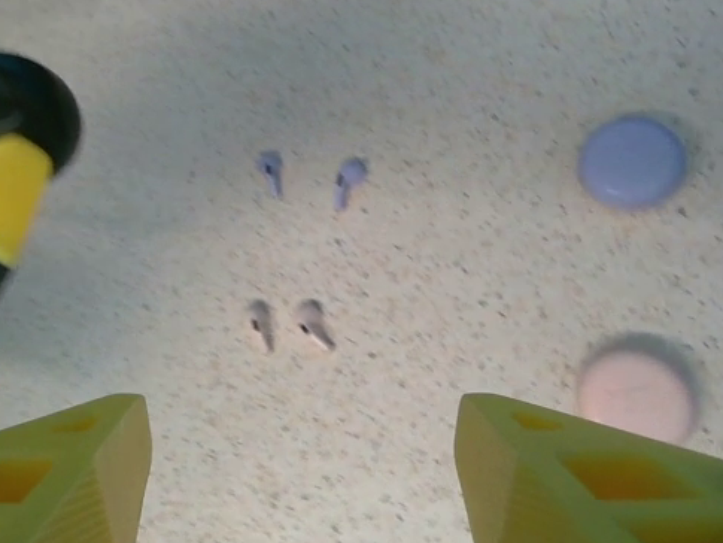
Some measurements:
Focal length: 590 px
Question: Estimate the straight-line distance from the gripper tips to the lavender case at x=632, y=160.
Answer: 10.7 inches

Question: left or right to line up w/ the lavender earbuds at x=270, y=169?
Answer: left

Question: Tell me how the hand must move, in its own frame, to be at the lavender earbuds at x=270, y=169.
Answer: left: 0.7 inches, down: 3.4 inches, forward: 12.4 inches

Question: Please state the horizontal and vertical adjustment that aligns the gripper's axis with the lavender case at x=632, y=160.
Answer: right: 6.7 inches, down: 1.4 inches

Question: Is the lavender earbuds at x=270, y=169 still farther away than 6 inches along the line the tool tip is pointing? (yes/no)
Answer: yes

